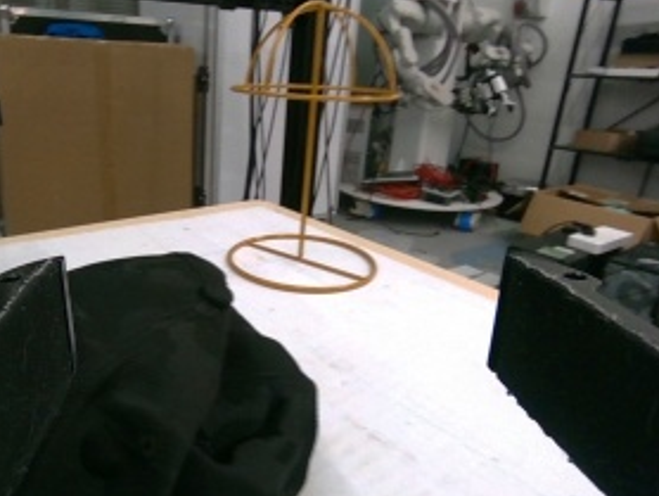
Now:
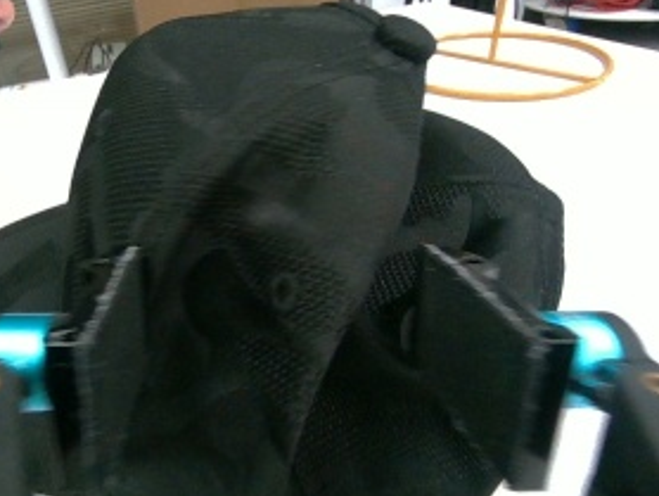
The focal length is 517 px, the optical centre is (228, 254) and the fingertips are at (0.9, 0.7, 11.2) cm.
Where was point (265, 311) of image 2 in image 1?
[139, 458]
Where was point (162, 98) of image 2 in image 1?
[74, 327]
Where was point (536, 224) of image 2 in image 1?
[303, 400]
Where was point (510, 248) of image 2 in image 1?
[290, 414]
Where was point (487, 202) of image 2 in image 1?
[276, 388]
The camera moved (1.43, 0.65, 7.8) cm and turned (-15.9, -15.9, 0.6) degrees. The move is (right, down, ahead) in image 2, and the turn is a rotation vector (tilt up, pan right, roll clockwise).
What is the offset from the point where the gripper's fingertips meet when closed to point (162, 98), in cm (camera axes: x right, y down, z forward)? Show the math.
In image 1: (74, 327)
Lens distortion: small
Corrected for the turn = (74, 327) rotated by (15.9, 15.9, -0.6) degrees = (223, 182)
Disparity in y = 182 − 98 = 84 px
Pixels from centre = 182 − 254 = -72 px
Depth = (focal length × move down − pixels from centre × move ahead) ÷ disparity = (517 × 0.65 − (-72) × 7.8) ÷ 84 = (336.05 − (-561.6)) ÷ 84 = 897.65 ÷ 84 = 10.7 cm
Right of the camera = (x − centre x) × depth ÷ focal length = (162 − 228) × 10.7 ÷ 517 = -1.4 cm
Down from the camera = (y − centre y) × depth ÷ focal length = (98 − 254) × 10.7 ÷ 517 = -3.2 cm
From the fingertips = (right, down, depth) − fingertips = (-1.4, -3.2, 10.7) − (0.9, 0.7, 11.2) = (-2.3, -3.9, -0.5) cm
Would the fingertips close on that exact spot? no
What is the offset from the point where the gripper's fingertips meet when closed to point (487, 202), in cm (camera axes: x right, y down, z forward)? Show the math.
In image 1: (276, 388)
Lens distortion: small
Corrected for the turn = (276, 388) rotated by (15.9, 15.9, -0.6) degrees = (426, 243)
Disparity in x = 426 − 487 = -61 px
Pixels from centre = 426 − 228 = 198 px
Depth = (focal length × move right − pixels from centre × move ahead) ÷ disparity = (517 × 1.43 − 198 × 7.8) ÷ (-61) = (739.31 − 1544.4) ÷ (-61) = -805.09 ÷ (-61) = 13.2 cm
Right of the camera = (x − centre x) × depth ÷ focal length = (487 − 228) × 13.2 ÷ 517 = 6.6 cm
Down from the camera = (y − centre y) × depth ÷ focal length = (202 − 254) × 13.2 ÷ 517 = -1.3 cm
From the fingertips = (right, down, depth) − fingertips = (6.6, -1.3, 13.2) − (0.9, 0.7, 11.2) = (5.7, -2.0, 2.0) cm
Would the fingertips close on that exact spot? no
